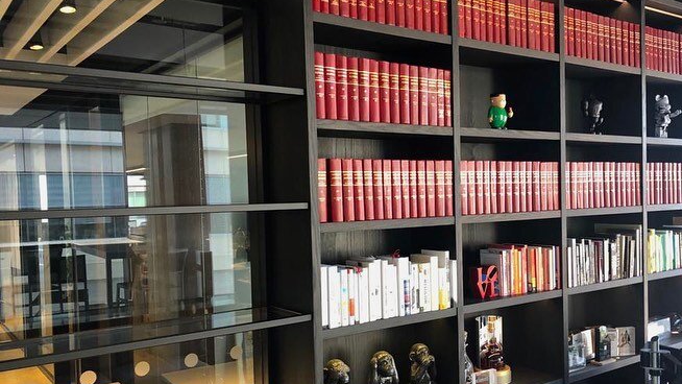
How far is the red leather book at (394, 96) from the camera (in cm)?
255.5
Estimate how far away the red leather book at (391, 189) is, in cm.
252.3
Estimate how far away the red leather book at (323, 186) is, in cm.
238.9
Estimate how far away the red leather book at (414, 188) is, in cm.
259.0
